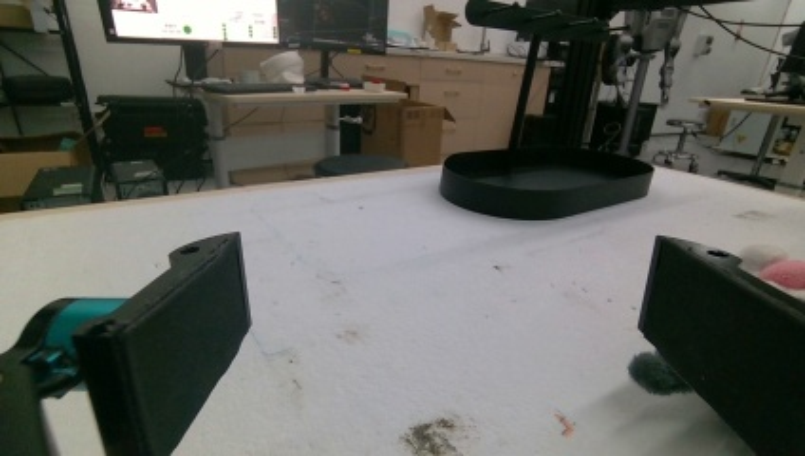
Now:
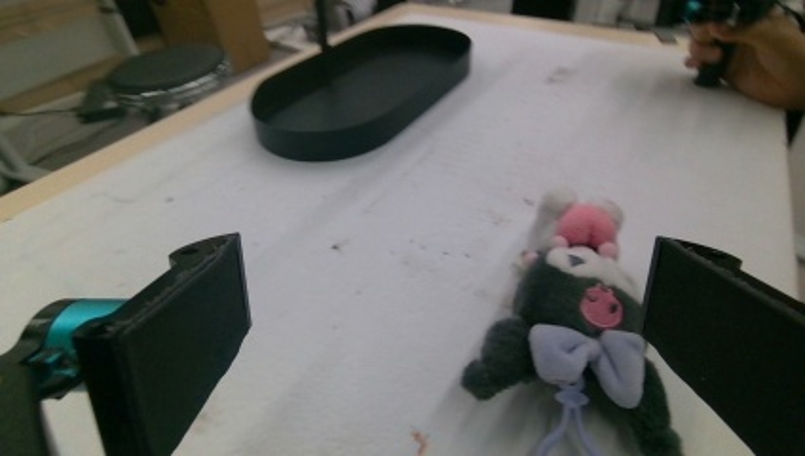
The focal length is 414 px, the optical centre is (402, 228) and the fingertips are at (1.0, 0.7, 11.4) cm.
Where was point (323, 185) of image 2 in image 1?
[492, 229]
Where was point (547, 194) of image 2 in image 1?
[748, 248]
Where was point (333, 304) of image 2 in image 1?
[488, 301]
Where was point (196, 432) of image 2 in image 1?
[347, 341]
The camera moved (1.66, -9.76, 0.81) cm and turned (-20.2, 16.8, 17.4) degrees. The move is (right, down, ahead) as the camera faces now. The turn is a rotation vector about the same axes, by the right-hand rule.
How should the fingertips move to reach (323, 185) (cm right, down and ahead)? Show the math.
In image 1: (492, 229)
Lens distortion: small
Without the rotation = (492, 229) rotated by (20.2, -16.8, -17.4) degrees = (344, 69)
Shift in y = 69 - 185 = -116 px
Pixels from centre = 69 - 228 = -159 px
Depth = (focal length × move down - pixels from centre × move ahead) / shift = (414 × (-9.76) - (-159) × 0.81) / (-116) = (-4040.64 - (-128.79)) / (-116) = -3911.85 / (-116) = 33.7 cm
Right of the camera = (x - centre x) × depth / focal length = (323 - 402) × 33.7 / 414 = -6.4 cm
Down from the camera = (y - centre y) × depth / focal length = (185 - 228) × 33.7 / 414 = -3.5 cm
Offset = (right, down, depth) - fingertips = (-6.4, -3.5, 33.7) - (1.0, 0.7, 11.4) = (-7.4, -4.2, 22.3) cm
Between the fingers? no
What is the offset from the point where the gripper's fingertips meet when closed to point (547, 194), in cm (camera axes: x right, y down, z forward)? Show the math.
In image 1: (748, 248)
Lens distortion: small
Without the rotation = (748, 248) rotated by (20.2, -16.8, -17.4) degrees = (568, 29)
Shift in y = 29 - 194 = -165 px
Pixels from centre = 29 - 228 = -199 px
Depth = (focal length × move down - pixels from centre × move ahead) / shift = (414 × (-9.76) - (-199) × 0.81) / (-165) = (-4040.64 - (-161.19)) / (-165) = -3879.45 / (-165) = 23.5 cm
Right of the camera = (x - centre x) × depth / focal length = (547 - 402) × 23.5 / 414 = 8.2 cm
Down from the camera = (y - centre y) × depth / focal length = (194 - 228) × 23.5 / 414 = -1.9 cm
Offset = (right, down, depth) - fingertips = (8.2, -1.9, 23.5) - (1.0, 0.7, 11.4) = (7.2, -2.6, 12.1) cm
Between the fingers? no
